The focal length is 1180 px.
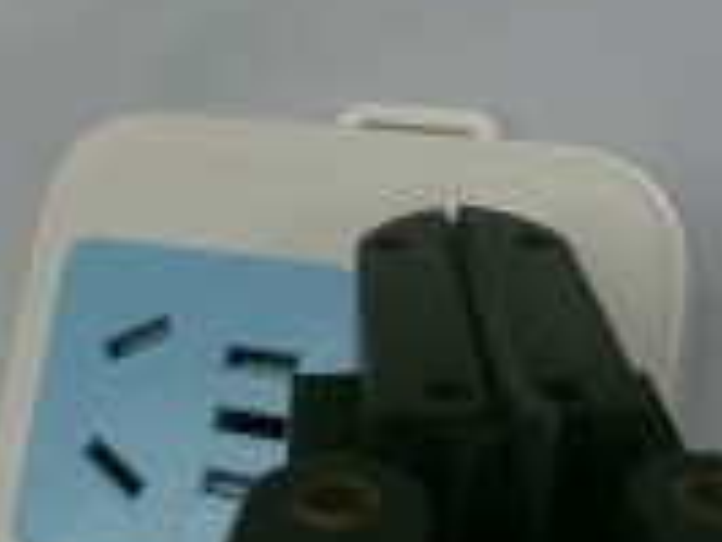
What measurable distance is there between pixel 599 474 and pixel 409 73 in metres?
0.087

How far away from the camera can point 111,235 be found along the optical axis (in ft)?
0.426

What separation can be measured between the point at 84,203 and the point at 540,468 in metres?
0.072

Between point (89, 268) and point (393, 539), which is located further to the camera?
point (89, 268)

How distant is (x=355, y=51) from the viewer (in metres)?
0.158

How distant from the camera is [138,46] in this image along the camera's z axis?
0.168m

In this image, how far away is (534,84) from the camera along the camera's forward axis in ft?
0.493

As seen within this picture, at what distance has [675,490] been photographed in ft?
0.239

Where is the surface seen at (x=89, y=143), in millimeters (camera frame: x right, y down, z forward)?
(-31, -15, 133)

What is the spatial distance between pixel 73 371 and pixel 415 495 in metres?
0.065

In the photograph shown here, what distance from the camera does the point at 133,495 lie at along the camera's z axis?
0.405 feet

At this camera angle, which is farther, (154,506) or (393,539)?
(154,506)

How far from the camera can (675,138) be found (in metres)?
0.144

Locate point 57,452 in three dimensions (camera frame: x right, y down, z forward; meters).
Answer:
(-0.033, 0.019, 0.127)

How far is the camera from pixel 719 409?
0.450ft

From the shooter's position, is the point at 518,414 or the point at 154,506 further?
the point at 154,506

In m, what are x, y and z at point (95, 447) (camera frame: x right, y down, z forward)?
(-0.028, 0.019, 0.126)

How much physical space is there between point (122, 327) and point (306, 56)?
5.2 cm

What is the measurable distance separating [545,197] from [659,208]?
11 mm

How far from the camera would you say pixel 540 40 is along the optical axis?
151 mm
